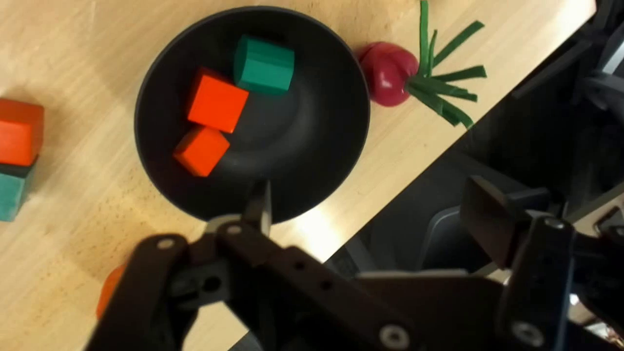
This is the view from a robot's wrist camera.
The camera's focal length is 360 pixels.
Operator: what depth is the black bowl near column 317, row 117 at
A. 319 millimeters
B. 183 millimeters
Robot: A.
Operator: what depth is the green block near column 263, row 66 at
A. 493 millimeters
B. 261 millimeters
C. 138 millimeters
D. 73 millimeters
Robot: B.
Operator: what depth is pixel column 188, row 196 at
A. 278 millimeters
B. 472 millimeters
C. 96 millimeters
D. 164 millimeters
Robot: A.
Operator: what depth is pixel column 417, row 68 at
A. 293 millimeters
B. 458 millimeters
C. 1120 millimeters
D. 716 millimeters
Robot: A.
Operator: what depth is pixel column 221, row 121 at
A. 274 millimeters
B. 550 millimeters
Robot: A.
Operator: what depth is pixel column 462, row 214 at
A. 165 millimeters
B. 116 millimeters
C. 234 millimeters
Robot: A.
